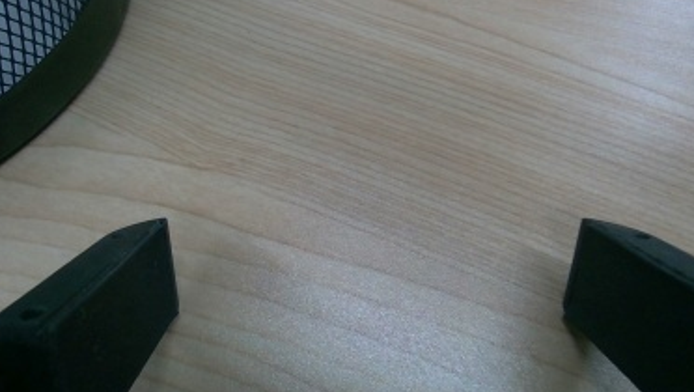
| depth order pixel (663, 36) vs pixel (689, 196) - farther | pixel (663, 36) |
| pixel (691, 30) vs pixel (336, 187) nearer | pixel (336, 187) |
| measured distance pixel (689, 196) to pixel (663, 36) (m) | 0.06 |
| pixel (196, 200) camera depth (m) | 0.11 |
